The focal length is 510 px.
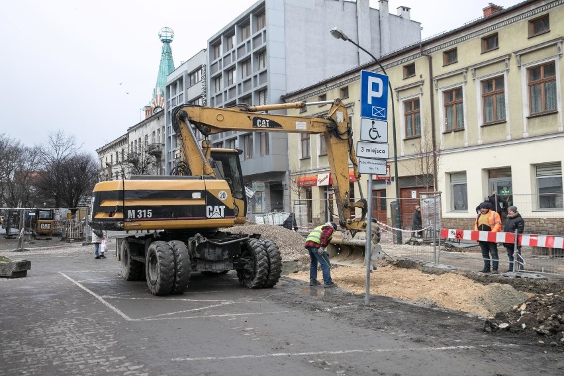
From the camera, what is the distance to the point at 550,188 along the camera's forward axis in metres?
19.3

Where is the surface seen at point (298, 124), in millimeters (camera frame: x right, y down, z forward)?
(430, -1612, 12906)

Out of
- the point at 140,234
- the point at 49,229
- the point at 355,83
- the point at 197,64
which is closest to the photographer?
the point at 140,234

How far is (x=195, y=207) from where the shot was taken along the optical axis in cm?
1063

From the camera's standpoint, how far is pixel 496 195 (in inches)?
545

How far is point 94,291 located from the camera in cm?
1102

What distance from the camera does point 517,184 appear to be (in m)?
20.2

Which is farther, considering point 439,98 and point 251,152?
point 251,152

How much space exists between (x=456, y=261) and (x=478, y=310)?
630 cm

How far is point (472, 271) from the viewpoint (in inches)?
451

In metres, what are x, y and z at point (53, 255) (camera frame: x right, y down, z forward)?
(-10.35, 3.05, 22.97)

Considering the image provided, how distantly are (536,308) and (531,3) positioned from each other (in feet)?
52.7

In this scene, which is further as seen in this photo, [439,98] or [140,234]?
[439,98]

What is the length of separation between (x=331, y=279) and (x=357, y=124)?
18.3 metres

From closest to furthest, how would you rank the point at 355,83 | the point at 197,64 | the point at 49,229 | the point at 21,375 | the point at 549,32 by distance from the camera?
the point at 21,375 → the point at 549,32 → the point at 355,83 → the point at 49,229 → the point at 197,64

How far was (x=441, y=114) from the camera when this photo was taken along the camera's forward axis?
77.3 feet

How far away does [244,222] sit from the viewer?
12281 mm

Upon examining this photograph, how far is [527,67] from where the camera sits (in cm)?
1986

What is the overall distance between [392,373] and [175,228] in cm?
651

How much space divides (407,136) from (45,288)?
1902 centimetres

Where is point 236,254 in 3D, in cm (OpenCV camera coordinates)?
(-99, 145, 1104)

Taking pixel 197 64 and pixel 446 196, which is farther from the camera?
pixel 197 64

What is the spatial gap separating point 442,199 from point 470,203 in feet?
4.95
